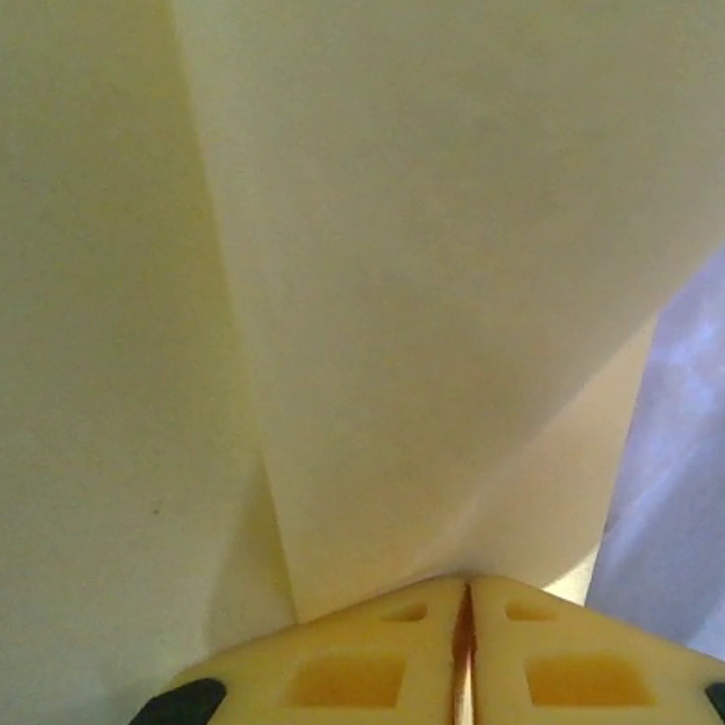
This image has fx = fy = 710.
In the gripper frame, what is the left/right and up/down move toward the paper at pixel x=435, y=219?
0.3 cm left / 5.4 cm up.
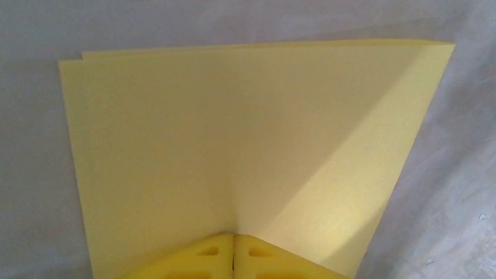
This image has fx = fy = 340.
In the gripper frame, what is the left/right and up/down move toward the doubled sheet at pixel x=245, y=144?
0.3 cm right / 3.4 cm up.
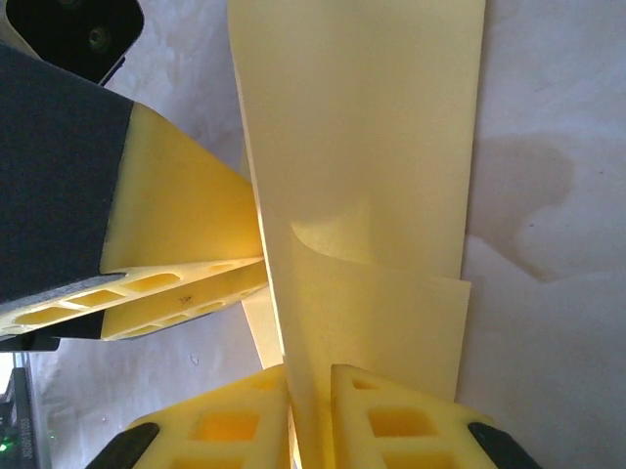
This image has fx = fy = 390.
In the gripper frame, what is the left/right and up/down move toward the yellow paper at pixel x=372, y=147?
1.7 cm right / 4.8 cm up.
